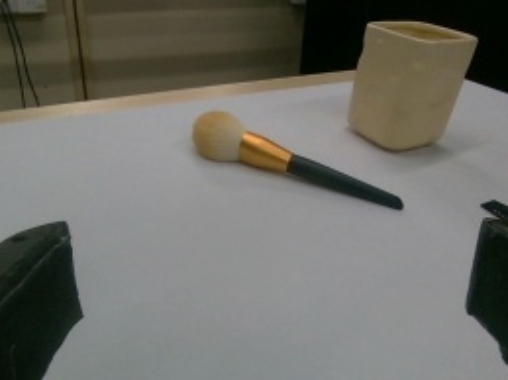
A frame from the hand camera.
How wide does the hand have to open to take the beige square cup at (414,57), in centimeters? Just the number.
9.9

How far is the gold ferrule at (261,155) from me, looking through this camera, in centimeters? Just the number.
36.8

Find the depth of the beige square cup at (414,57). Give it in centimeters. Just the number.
37.3

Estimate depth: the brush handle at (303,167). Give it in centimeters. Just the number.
35.8

